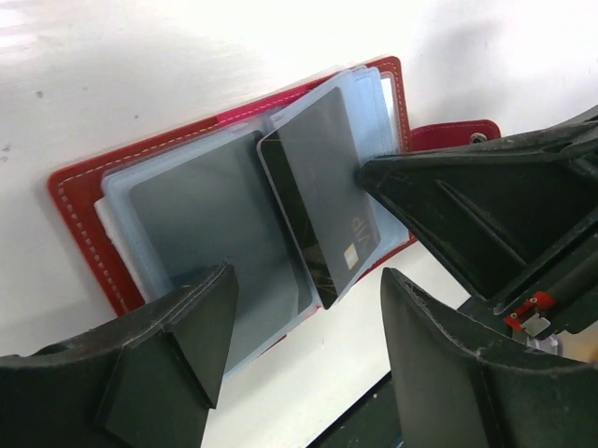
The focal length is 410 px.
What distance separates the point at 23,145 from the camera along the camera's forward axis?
0.116 m

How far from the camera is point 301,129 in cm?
16.1

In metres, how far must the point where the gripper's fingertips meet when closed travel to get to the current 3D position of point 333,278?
0.043

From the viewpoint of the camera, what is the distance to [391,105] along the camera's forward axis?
19.7 cm

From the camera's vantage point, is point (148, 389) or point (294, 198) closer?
point (148, 389)

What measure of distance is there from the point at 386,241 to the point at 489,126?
7.6cm

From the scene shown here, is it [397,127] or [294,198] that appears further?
[397,127]

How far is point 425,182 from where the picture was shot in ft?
0.557

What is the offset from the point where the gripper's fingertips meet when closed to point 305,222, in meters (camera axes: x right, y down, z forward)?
(0.000, -0.019, 0.023)

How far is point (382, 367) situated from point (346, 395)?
33mm

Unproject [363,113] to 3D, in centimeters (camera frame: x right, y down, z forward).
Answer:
(2.9, -5.0, 18.2)

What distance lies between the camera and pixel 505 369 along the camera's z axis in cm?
5.2

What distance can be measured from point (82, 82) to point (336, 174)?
100 millimetres

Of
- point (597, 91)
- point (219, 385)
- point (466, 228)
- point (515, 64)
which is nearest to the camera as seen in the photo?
point (219, 385)

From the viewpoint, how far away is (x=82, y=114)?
4.84 inches

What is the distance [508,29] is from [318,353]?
0.239 meters

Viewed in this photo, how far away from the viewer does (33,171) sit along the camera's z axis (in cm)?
11.9

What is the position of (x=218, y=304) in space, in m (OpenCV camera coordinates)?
(-0.024, 0.024, 0.123)

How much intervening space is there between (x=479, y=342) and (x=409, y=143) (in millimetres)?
152

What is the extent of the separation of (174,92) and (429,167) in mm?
103

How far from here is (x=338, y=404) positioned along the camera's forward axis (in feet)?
0.781

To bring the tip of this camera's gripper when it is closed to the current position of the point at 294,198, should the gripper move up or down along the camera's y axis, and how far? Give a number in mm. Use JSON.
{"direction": "up", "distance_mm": 29}

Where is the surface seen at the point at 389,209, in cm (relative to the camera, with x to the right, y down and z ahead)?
(4.1, -0.7, 18.2)

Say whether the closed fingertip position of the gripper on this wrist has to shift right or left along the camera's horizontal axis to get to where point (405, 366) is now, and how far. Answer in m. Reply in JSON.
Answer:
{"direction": "right", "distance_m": 0.024}

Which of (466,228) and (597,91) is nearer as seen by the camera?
(466,228)

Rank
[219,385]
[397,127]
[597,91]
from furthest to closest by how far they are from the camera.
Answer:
[597,91]
[397,127]
[219,385]

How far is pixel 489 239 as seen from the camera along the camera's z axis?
0.527ft
